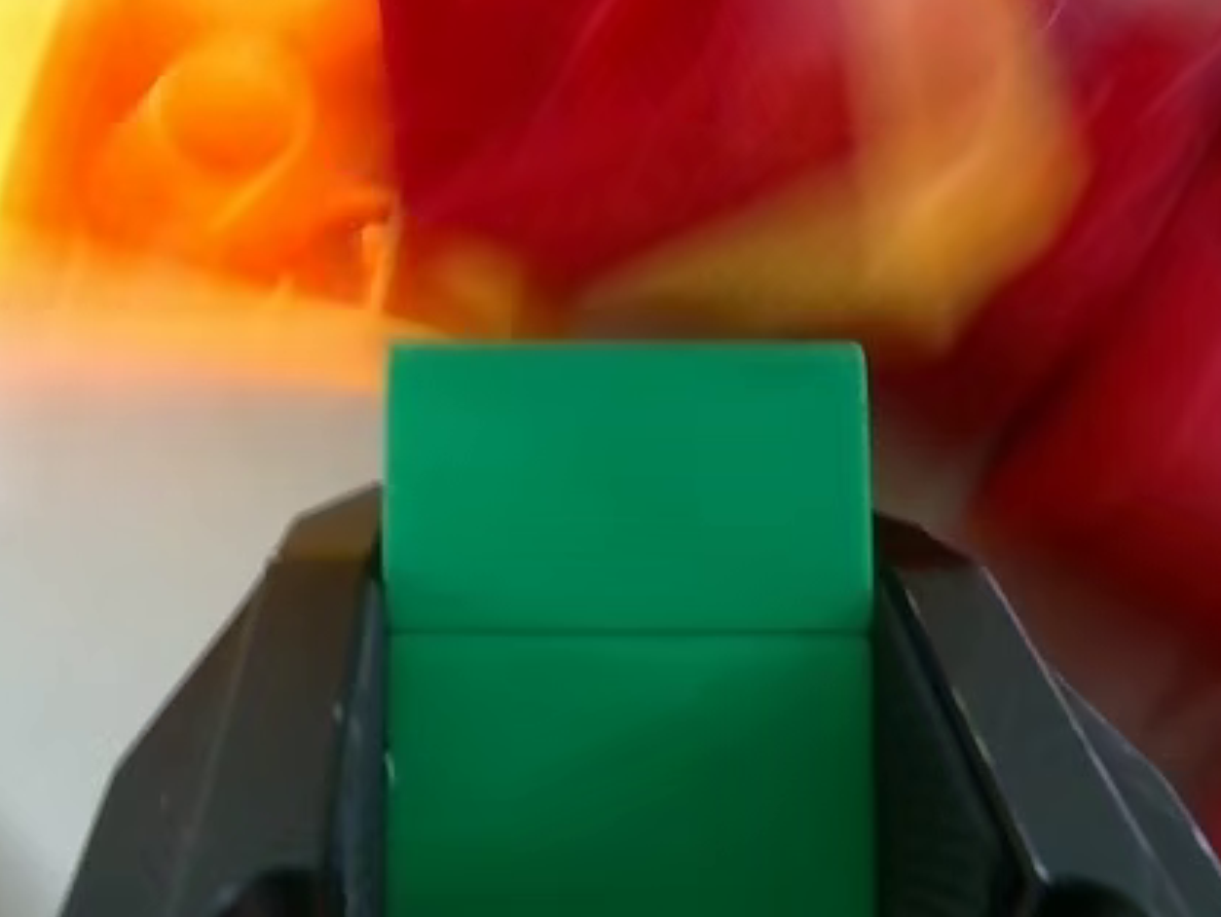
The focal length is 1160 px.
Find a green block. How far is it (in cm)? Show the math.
Pixel: (606, 486)
Endpoints: (387, 489), (869, 489)
Size in the image = 869 − 387 = 482 px
Real size ≈ 3.3 cm
Depth = focal length × real size ÷ size in the image = 1160 × 3.3 ÷ 482 = 7.9 cm
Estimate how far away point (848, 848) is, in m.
0.074
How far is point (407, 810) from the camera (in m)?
0.077
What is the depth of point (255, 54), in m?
0.105
